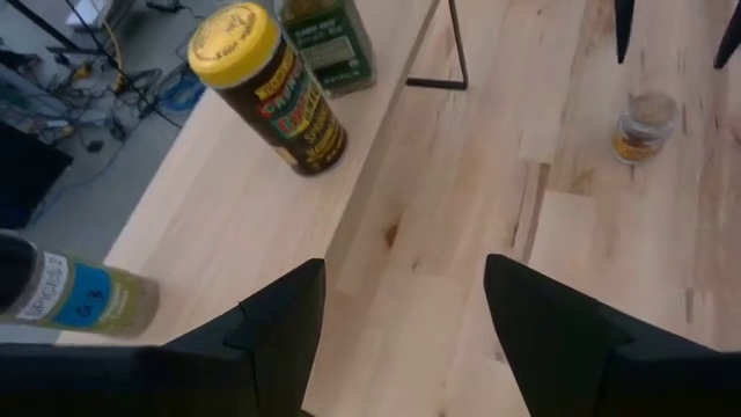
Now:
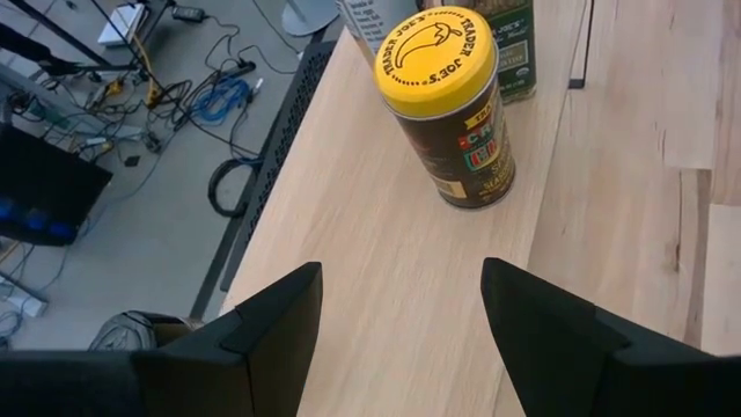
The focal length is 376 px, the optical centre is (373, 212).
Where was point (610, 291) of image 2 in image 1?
[460, 262]
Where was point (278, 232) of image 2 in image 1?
[163, 194]
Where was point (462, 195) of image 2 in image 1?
[293, 161]
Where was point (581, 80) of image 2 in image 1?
[463, 82]
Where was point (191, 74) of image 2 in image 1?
[160, 63]
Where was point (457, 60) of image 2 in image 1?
[236, 41]
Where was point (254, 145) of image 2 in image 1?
hidden
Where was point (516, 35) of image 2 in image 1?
[336, 31]
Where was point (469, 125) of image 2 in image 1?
[261, 96]
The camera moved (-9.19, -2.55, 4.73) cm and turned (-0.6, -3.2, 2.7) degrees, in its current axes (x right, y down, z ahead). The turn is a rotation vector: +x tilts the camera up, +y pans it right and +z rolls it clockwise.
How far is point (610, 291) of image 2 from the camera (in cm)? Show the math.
Same point in image 1: (460, 262)
Lens distortion: small
Corrected for the turn = (460, 262) rotated by (0.6, 3.2, -2.7) degrees = (485, 254)
Disparity in x = 485 - 610 = -125 px
Pixels from centre = 485 - 373 = 112 px
Depth = (focal length * move right - pixels from centre * move ahead) / disparity = (376 * (-9.19) - 112 * 4.73) / (-125) = (-3455.44 - 529.76) / (-125) = -3985.2 / (-125) = 31.9 cm
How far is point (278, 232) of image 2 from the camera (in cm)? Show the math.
Same point in image 1: (163, 194)
Lens distortion: small
Corrected for the turn = (163, 194) rotated by (0.6, 3.2, -2.7) degrees = (189, 200)
Disparity in x = 189 - 278 = -89 px
Pixels from centre = 189 - 373 = -184 px
Depth = (focal length * move right - pixels from centre * move ahead) / disparity = (376 * (-9.19) - (-184) * 4.73) / (-89) = (-3455.44 - (-870.32)) / (-89) = -2585.12 / (-89) = 29.0 cm
